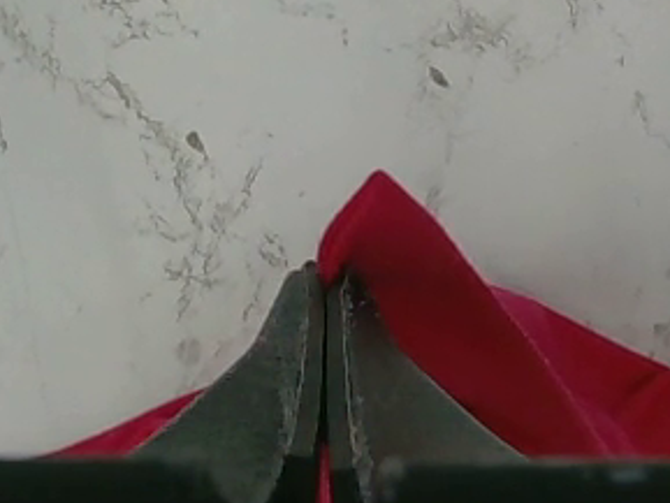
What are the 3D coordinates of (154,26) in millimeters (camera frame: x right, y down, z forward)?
(-99, -123, 488)

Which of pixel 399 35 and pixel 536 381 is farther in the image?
pixel 399 35

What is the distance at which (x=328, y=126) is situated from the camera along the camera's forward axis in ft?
1.434

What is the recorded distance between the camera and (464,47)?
42.3 cm

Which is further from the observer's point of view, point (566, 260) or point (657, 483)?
point (566, 260)

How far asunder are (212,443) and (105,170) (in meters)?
0.411

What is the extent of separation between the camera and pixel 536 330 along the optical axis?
0.365m

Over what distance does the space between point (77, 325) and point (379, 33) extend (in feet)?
0.686

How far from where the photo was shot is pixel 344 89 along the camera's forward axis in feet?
1.441

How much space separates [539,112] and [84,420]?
0.850 ft

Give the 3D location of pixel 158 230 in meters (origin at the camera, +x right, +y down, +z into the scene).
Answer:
(-0.088, -0.011, 0.456)

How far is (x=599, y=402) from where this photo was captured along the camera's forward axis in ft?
1.162

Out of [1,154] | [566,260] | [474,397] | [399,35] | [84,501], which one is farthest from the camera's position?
[1,154]

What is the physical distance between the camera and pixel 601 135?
1.283 ft

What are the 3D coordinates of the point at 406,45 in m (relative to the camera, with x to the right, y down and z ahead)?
(0.035, -0.100, 0.433)

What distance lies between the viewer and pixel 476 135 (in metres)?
0.411

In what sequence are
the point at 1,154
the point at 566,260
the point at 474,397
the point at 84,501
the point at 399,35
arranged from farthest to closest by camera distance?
the point at 1,154 > the point at 399,35 > the point at 566,260 > the point at 474,397 > the point at 84,501

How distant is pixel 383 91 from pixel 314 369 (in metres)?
0.340

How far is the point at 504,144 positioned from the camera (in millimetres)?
405

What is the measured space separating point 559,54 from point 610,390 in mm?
152

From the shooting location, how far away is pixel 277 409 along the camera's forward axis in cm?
9.2

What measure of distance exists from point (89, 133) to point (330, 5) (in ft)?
0.483
